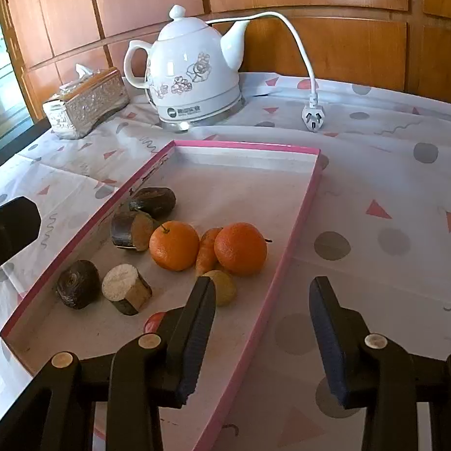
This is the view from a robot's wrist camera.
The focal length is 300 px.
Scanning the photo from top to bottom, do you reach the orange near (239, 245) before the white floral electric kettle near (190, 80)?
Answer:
no
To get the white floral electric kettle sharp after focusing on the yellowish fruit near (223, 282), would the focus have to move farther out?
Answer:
yes
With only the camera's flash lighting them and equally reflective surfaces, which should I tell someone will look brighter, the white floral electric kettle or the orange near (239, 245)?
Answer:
the orange
